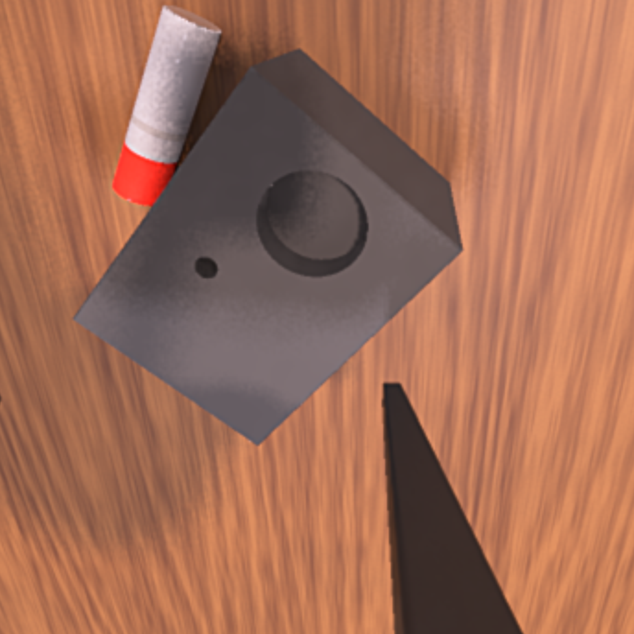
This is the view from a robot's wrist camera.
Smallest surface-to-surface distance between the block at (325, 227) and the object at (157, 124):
0.4 cm
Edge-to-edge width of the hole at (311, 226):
2.3 cm
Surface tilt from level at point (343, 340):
0 degrees
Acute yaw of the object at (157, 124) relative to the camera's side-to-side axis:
66 degrees
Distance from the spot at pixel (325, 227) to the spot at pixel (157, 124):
5.6 cm
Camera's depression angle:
59 degrees
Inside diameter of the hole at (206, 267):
0.5 cm
